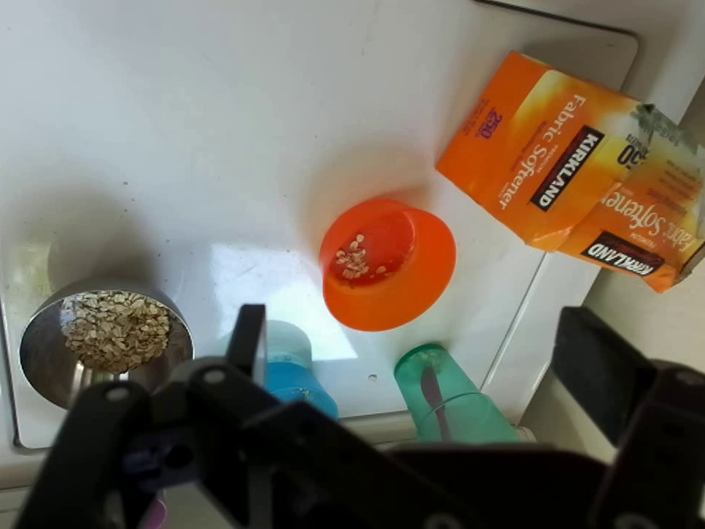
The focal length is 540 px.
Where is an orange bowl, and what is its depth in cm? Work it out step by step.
Pixel: (388, 245)
Endpoints: (387, 199), (387, 329)
Span in pixels = 329 - 199 = 130 px
Physical span ≈ 11.5 cm
Depth = focal length * physical span / span in pixels = 540 * 11.5 / 130 = 47.8 cm
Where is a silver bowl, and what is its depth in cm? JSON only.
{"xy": [59, 377], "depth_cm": 41.2}
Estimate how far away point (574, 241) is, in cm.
35.0
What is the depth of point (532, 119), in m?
0.377
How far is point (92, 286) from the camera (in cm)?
38.8
